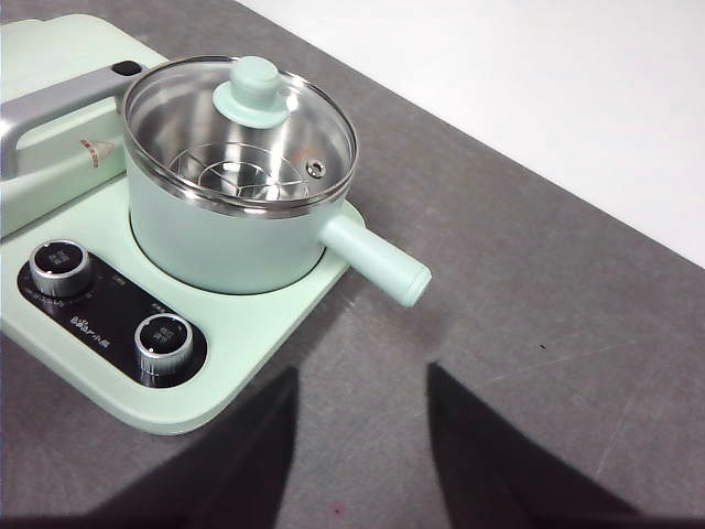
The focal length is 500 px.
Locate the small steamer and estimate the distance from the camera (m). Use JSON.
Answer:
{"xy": [227, 226], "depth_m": 0.305}

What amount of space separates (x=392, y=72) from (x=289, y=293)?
1.588ft

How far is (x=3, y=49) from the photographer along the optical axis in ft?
1.335

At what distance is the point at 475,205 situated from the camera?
616mm

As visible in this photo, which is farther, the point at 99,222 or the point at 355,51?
the point at 355,51

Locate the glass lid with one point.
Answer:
(242, 126)

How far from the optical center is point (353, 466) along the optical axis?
36.3cm

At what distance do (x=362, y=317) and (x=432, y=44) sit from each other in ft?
1.415

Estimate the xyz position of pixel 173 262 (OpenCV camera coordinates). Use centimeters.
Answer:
(-12.9, 0.0, 34.3)

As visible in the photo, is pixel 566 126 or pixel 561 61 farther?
pixel 566 126

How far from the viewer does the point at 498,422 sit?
0.297ft

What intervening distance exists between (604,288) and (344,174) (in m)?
0.392

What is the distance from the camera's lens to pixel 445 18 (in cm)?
65.8

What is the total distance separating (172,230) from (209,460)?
265mm

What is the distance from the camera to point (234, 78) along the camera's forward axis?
31.7 cm

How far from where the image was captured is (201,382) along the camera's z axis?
0.310 m

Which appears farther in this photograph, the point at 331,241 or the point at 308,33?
the point at 308,33

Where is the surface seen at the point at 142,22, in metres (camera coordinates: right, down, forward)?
(-0.291, -0.320, 0.664)

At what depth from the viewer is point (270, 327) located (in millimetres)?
351
